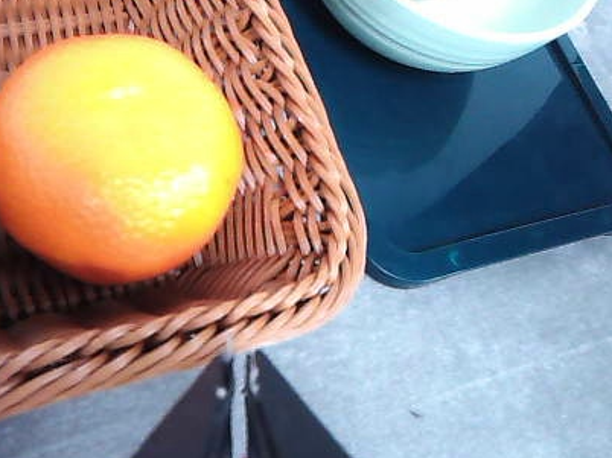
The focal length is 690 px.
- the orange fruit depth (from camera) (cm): 18.7
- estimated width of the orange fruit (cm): 7.4
